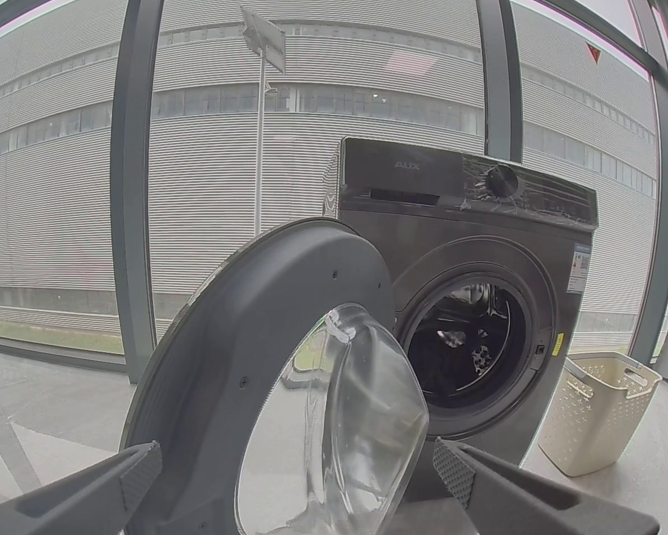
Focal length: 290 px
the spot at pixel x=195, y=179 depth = 105 cm
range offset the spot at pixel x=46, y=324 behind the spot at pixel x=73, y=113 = 15 cm
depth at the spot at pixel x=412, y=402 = 34 cm
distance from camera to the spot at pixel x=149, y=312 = 108 cm
